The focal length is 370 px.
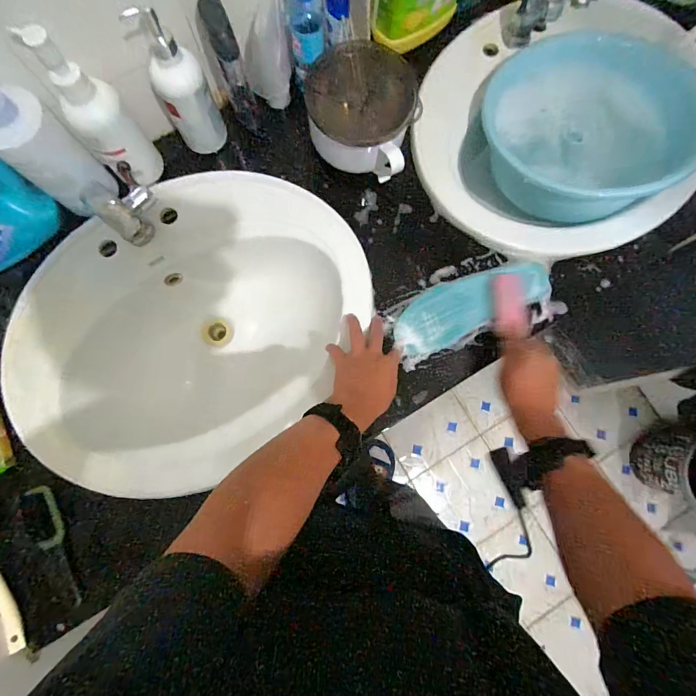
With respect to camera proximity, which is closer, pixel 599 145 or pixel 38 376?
pixel 38 376

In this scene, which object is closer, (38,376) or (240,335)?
(38,376)

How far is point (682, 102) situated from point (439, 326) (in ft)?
1.77

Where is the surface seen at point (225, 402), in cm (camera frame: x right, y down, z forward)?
(-23.1, 10.3, 70.1)

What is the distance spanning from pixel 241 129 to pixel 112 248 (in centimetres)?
27.7

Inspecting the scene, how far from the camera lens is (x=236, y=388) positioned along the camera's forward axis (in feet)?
2.31

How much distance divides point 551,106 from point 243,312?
0.63 m

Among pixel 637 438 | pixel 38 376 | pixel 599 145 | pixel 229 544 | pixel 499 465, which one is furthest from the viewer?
pixel 637 438

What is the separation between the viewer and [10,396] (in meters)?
0.52

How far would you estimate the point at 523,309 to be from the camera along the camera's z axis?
0.57 metres

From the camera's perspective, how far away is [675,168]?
0.58 metres

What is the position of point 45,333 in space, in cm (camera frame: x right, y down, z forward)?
(-44.0, -2.1, 54.3)

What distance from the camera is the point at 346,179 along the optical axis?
60.1 centimetres

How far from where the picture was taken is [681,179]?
1.863 feet

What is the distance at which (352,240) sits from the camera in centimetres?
58.2

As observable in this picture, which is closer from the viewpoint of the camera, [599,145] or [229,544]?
[229,544]

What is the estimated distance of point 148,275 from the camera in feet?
1.96

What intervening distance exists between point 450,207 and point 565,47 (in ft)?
1.04

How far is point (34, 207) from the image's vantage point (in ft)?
1.73

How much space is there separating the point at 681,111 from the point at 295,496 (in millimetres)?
823

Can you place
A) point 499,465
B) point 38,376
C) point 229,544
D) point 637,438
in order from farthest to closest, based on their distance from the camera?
point 637,438 → point 38,376 → point 499,465 → point 229,544

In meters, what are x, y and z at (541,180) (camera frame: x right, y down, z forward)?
(0.322, -0.278, 0.619)

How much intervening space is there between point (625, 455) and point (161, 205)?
156.1cm
